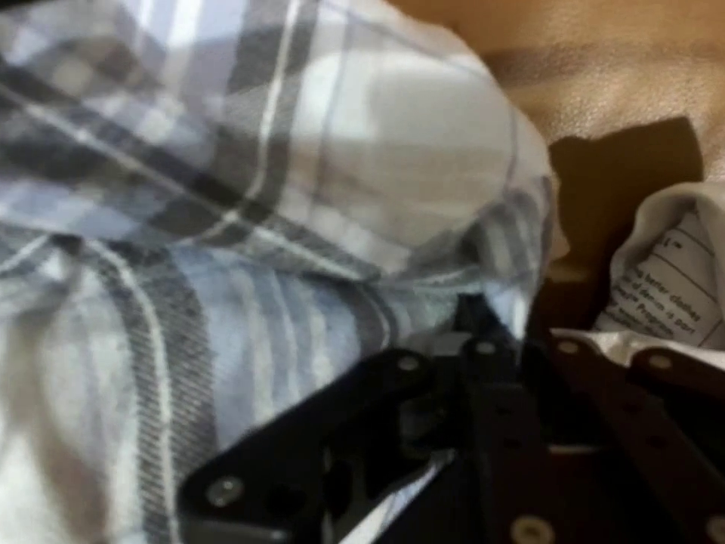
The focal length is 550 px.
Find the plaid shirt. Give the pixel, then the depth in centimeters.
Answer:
(236,197), 16.2 centimeters

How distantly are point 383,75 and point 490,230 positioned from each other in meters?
0.06

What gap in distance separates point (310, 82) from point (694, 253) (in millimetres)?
136

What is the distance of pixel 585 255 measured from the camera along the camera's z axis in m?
0.21

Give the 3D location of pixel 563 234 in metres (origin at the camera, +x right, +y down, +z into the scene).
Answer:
(0.075, -0.014, 0.203)

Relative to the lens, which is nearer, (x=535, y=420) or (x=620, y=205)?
(x=535, y=420)

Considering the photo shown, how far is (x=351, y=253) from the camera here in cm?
15.9

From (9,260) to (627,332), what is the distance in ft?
0.64

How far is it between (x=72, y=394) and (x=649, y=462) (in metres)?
0.15

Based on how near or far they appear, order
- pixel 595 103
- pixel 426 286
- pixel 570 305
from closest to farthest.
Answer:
pixel 426 286, pixel 595 103, pixel 570 305

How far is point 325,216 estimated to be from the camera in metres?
0.16

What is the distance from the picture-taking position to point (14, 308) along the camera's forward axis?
0.565ft

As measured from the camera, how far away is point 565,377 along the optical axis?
11.6 cm

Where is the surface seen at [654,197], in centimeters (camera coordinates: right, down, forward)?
(9.6, -2.5, 17.7)

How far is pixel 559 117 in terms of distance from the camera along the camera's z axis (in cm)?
18.6

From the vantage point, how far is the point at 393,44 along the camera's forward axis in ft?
0.53

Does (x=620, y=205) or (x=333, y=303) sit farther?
(x=620, y=205)

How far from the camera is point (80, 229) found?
0.16 meters
